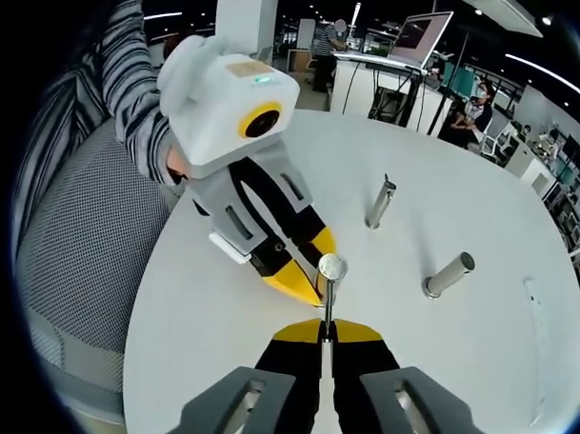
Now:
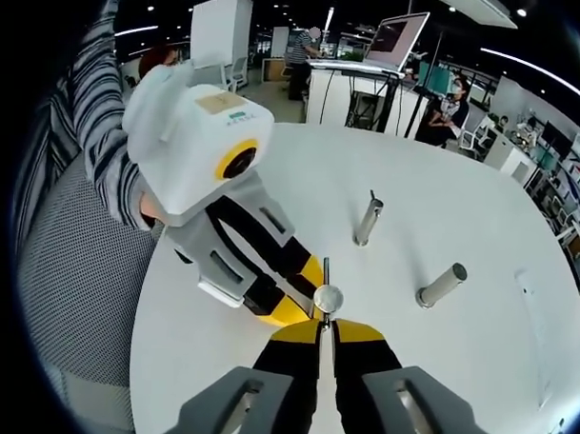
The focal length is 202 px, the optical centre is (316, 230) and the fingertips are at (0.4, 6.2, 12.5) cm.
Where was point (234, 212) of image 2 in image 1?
[256, 174]
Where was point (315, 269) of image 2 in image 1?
[327, 240]
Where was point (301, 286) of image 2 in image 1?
[310, 254]
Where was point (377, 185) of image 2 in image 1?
[392, 171]
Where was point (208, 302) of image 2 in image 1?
[217, 264]
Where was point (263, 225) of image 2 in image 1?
[282, 190]
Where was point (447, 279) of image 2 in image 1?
[454, 269]
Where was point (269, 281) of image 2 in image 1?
[278, 242]
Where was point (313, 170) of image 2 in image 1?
[333, 154]
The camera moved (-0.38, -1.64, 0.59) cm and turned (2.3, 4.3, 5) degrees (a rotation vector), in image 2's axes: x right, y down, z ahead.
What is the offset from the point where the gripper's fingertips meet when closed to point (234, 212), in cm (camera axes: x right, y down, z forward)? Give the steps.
In image 1: (256, 174)
Lens distortion: too large to triangulate
Estimated depth ≈ 14.0 cm
Right of the camera ≈ -6.0 cm
Down from the camera ≈ -1.3 cm
From the fingertips = (right, down, depth) − fingertips = (-6.0, -1.3, 14.0) − (0.4, 6.2, 12.5) = (-6.4, -7.5, 1.5) cm
Between the fingers? no
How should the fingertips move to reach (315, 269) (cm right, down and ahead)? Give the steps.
In image 1: (327, 240)
Lens distortion: small
Without the rotation = (327, 240) rotated by (-2.3, -4.3, -5) degrees = (313, 248)
Shift in y = 248 − 269 = -21 px
Pixels from centre = 248 − 230 = 18 px
Depth = (focal length × move down − pixels from centre × move ahead) / shift = (202 × (-1.64) − 18 × 0.59) / (-21) = (-331.28 − 10.62) / (-21) = -341.9 / (-21) = 16.3 cm
Right of the camera = (x − centre x) × depth / focal length = (315 − 316) × 16.3 / 202 = -0.1 cm
Down from the camera = (y − centre y) × depth / focal length = (269 − 230) × 16.3 / 202 = 3.1 cm
From the fingertips = (right, down, depth) − fingertips = (-0.1, 3.1, 16.3) − (0.4, 6.2, 12.5) = (-0.5, -3.1, 3.8) cm
Between the fingers? no
